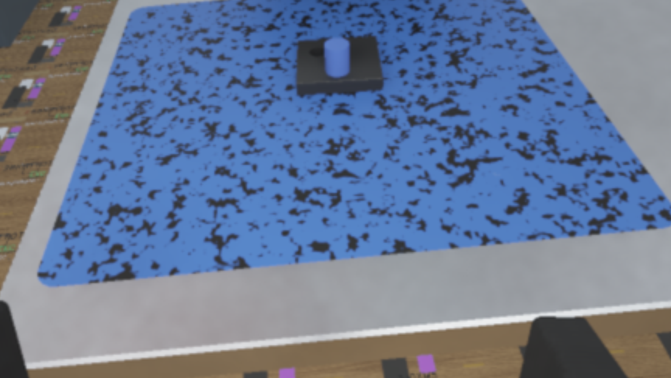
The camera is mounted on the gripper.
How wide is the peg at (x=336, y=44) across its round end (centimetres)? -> 1.8
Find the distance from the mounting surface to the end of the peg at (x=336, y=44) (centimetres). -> 2.1
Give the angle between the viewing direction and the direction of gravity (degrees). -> 46
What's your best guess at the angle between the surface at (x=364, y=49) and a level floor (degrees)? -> 0
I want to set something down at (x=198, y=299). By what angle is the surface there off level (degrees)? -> 0
